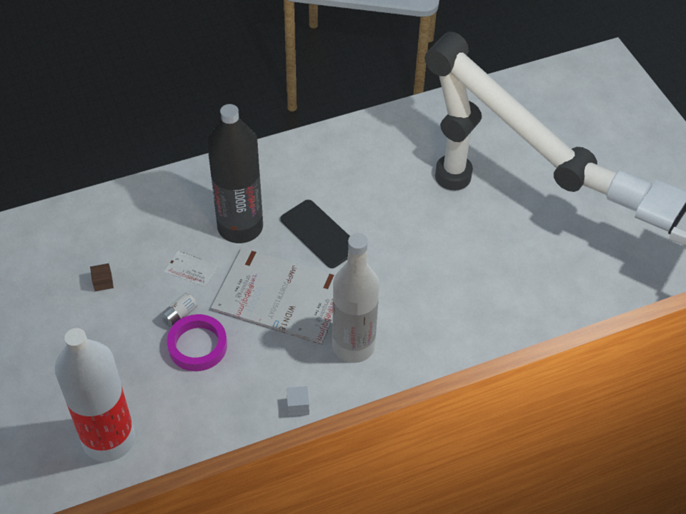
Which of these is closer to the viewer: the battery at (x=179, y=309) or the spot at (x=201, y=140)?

the battery at (x=179, y=309)

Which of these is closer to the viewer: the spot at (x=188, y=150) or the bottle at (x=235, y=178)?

the bottle at (x=235, y=178)

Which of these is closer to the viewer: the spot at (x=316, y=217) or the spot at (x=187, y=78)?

the spot at (x=316, y=217)

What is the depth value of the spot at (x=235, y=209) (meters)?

2.01 m

